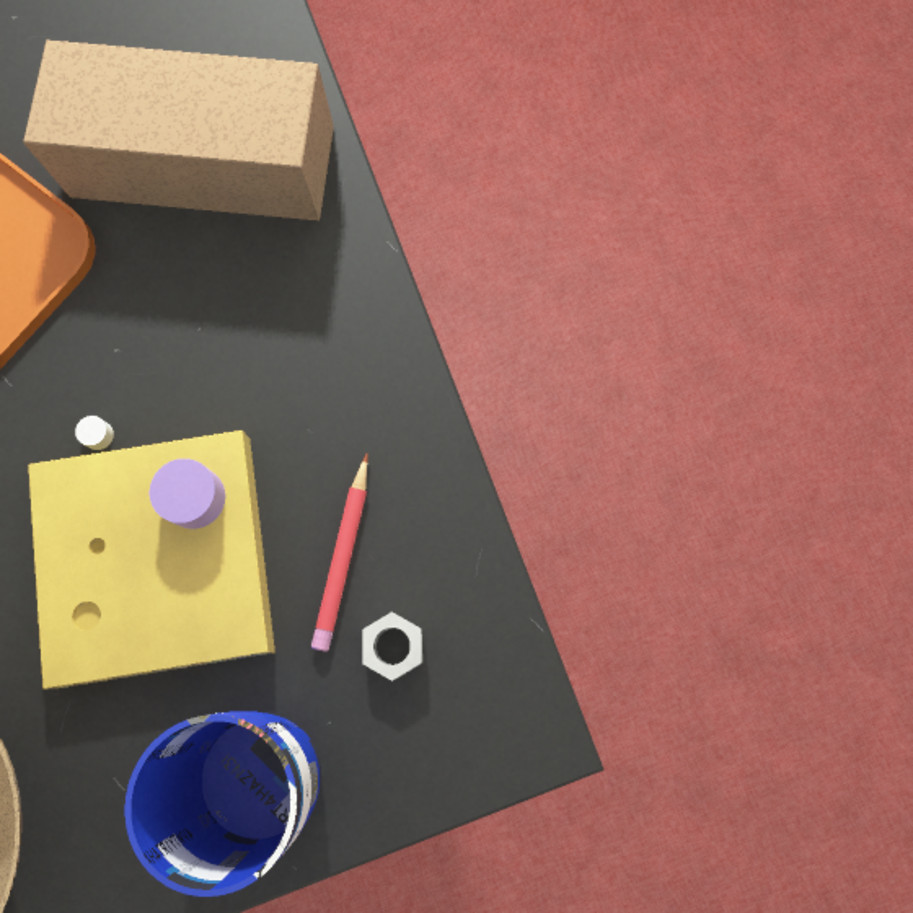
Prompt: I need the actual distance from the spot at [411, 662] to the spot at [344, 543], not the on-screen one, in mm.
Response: 77

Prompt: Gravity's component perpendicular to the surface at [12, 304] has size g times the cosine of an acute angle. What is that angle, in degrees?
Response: 0

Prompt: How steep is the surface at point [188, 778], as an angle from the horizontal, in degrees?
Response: 86

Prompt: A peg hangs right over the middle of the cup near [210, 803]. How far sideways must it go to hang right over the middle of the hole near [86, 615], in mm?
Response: 129

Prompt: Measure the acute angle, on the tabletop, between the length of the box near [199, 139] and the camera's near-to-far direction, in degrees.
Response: 80

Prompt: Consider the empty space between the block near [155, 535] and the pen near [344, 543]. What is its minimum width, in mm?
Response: 21

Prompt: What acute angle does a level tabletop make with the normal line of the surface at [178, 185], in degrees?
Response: 0

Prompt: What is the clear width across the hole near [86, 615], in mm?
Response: 16

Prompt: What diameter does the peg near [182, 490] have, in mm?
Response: 35

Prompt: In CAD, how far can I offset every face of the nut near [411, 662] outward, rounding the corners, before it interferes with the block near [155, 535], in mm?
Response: 52

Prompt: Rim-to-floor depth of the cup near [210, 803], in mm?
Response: 98

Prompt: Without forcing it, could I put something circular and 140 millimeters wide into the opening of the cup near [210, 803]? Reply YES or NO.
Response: NO.

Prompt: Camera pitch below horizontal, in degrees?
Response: 78

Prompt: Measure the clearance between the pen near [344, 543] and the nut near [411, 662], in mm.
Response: 18

